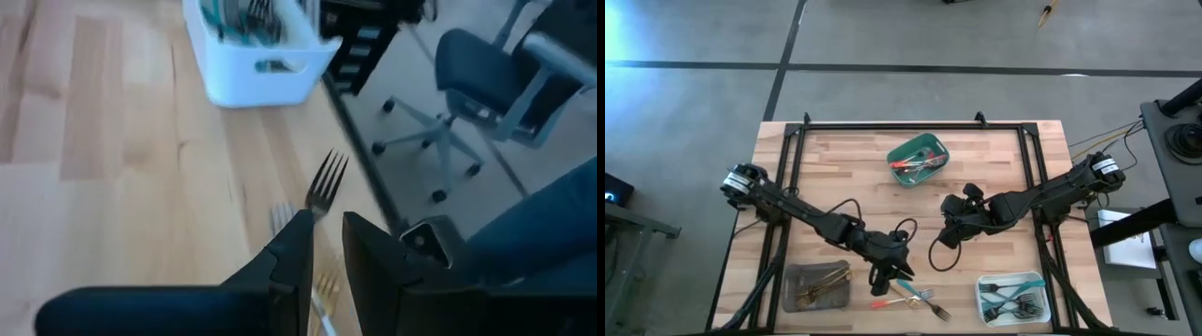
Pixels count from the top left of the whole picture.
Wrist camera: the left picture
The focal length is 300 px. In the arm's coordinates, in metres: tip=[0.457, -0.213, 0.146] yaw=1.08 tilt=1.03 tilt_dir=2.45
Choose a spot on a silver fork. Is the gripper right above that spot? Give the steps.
Silver fork: pixel (326, 182)
Going straight down, the gripper lands at: (252, 312)
Gap right in the image ≈ 0.062 m
Gap up in the image ≈ 0.125 m
Image right, in the arm's axes = (cos(yaw), sin(yaw)) = (cos(1.08), sin(1.08)) = (0.471, 0.882)
Image up, in the arm's axes = (-sin(yaw), cos(yaw)) = (-0.882, 0.471)
Move = gap right * image right + gap up * image up = 0.062 * (0.471, 0.882) + 0.125 * (-0.882, 0.471) = (-0.081, 0.114) m
Target = tip + move = (0.457, -0.213) + (-0.081, 0.114) = (0.376, -0.099) m
Distance to move = sqrt((-0.081)^2 + 0.114^2) = 0.140 m
Lined up (within 0.02 m)? 0.140 >= 0.02, so no
